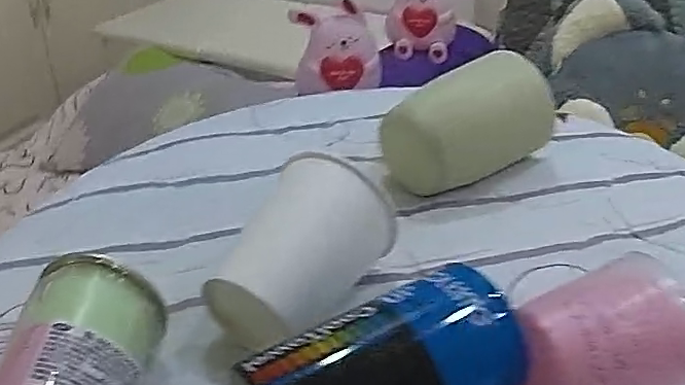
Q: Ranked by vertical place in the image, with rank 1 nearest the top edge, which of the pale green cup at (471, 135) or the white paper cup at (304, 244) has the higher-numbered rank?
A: the white paper cup
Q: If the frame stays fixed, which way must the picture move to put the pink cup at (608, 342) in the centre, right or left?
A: left
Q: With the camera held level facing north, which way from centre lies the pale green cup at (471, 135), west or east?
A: east
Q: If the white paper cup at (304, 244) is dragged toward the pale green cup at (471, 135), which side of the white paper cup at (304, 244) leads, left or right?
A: right
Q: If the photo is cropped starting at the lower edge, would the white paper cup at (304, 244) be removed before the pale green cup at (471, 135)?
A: yes
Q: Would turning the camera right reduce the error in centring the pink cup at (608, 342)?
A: yes
